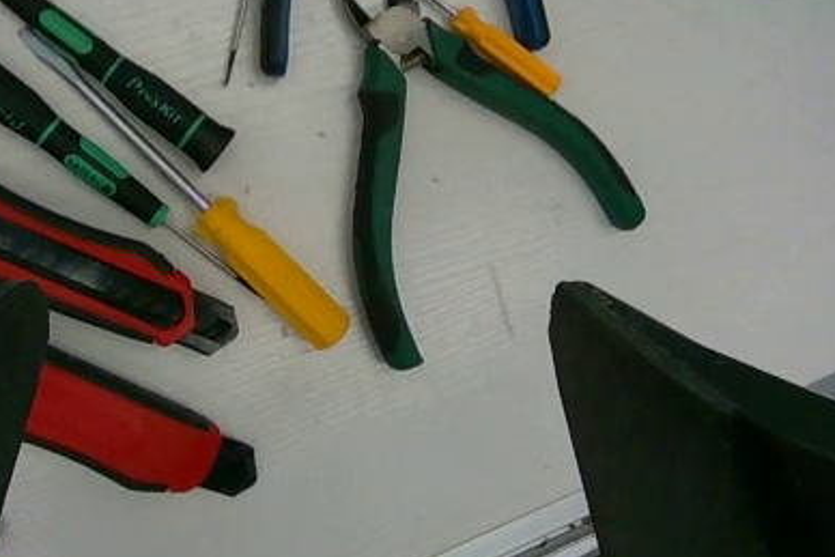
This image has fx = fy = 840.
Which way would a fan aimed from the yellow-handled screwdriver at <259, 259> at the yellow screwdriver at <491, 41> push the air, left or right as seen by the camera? Right
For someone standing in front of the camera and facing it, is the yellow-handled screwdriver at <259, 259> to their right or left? Right
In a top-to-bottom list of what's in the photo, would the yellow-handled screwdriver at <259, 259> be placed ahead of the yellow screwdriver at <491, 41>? No
